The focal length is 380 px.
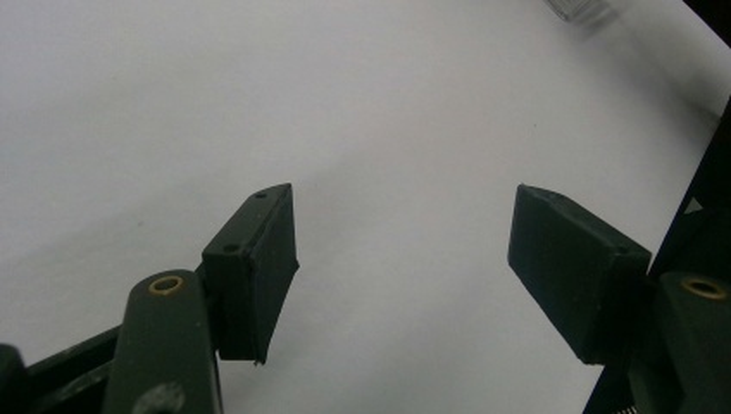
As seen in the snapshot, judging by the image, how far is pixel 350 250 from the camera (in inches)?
6.52

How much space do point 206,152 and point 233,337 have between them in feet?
0.344

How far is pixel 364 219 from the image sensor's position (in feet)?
0.572

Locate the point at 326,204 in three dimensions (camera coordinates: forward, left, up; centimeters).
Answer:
(17.0, 1.8, 0.1)

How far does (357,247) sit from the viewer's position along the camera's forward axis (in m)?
0.167

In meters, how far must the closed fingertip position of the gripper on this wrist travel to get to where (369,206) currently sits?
0.067

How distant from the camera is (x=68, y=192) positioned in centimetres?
13.4

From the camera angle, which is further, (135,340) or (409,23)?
(409,23)

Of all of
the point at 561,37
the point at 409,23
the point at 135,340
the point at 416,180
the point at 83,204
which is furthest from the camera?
the point at 561,37

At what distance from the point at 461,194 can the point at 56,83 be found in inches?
7.37

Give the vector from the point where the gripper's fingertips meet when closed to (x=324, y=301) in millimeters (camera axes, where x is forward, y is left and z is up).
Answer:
(42, 26, -36)

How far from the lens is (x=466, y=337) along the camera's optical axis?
17.0cm

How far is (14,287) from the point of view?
0.119 meters

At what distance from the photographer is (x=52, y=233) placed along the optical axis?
128 mm

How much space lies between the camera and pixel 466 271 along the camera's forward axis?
0.603 ft

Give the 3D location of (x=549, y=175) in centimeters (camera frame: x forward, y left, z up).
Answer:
(23.4, -11.5, 2.0)

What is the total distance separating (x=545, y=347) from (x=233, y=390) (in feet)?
0.479

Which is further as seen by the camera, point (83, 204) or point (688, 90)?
point (688, 90)

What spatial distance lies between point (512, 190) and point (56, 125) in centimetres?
21.8

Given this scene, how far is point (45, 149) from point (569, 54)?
33.9 cm

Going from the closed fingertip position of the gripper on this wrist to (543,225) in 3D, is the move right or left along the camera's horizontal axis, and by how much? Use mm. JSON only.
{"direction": "right", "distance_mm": 34}

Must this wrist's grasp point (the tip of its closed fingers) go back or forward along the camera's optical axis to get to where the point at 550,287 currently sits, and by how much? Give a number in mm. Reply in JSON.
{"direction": "back", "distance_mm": 22}

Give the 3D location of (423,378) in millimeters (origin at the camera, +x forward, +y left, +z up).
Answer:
(156, -24, -72)

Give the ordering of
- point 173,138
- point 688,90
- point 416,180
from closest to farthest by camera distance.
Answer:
point 173,138
point 416,180
point 688,90

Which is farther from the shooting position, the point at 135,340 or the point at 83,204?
the point at 83,204

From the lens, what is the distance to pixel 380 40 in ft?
0.735

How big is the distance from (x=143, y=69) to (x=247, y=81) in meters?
0.044
